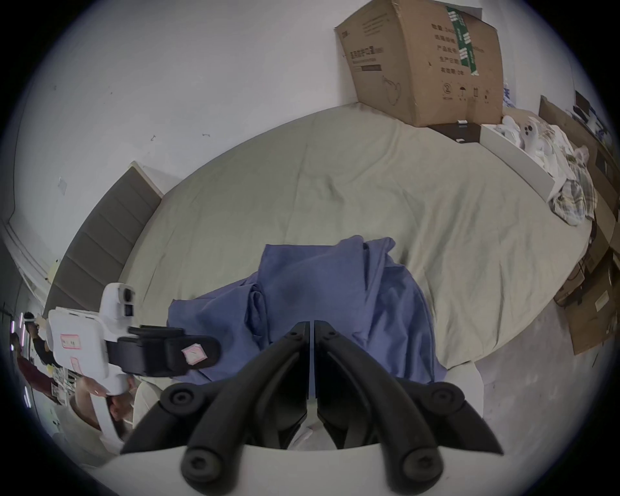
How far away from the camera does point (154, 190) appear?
0.991 metres

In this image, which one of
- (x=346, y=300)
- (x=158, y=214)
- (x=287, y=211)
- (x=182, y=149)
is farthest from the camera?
(x=182, y=149)

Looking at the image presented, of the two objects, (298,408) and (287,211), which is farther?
(287,211)

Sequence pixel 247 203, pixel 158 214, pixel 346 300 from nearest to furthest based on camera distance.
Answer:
1. pixel 346 300
2. pixel 247 203
3. pixel 158 214

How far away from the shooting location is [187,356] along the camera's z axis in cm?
13.0

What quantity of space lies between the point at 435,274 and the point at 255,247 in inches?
11.94

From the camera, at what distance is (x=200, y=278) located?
343 mm

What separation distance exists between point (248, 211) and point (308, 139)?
15.16 inches

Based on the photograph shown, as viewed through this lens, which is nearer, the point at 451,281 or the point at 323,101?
the point at 451,281

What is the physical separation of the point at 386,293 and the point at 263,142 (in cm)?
85.0

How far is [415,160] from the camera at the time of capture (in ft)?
1.153

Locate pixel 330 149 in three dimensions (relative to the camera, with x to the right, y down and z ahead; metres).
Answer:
(0.060, -0.294, 0.490)

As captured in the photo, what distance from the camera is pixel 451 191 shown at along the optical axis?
0.887ft

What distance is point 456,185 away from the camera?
10.77 inches

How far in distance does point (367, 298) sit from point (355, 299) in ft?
0.042

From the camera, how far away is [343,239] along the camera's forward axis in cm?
28.7

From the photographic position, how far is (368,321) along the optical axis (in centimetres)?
17.0

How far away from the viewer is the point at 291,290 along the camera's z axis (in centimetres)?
22.7

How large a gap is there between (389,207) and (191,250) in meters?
0.475

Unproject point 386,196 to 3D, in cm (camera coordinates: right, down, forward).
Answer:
(14.2, -9.7, 31.2)

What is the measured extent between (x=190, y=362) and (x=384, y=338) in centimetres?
19.4

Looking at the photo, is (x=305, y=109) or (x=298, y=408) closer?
(x=298, y=408)

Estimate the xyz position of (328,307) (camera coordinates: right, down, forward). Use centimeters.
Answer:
(2.0, 6.4, 19.2)
